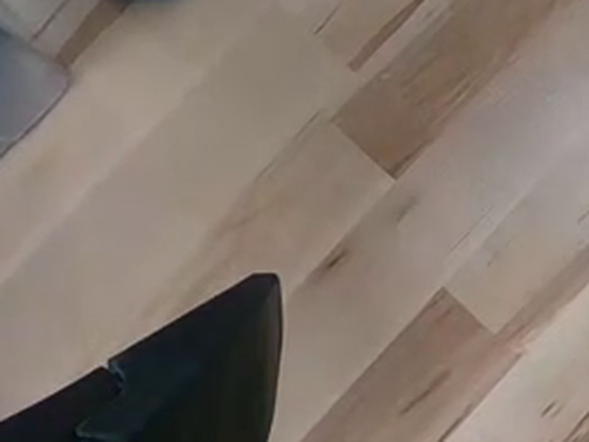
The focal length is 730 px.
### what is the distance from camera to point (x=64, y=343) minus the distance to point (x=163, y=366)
0.243 meters

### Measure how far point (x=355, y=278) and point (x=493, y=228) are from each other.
0.061 meters

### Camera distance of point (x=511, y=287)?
0.294 meters

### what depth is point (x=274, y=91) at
0.312 meters

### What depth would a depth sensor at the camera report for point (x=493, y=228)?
0.296 meters

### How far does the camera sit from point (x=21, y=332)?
0.326 meters

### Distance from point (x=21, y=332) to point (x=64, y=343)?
0.018 meters

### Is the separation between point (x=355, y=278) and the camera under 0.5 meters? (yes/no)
yes

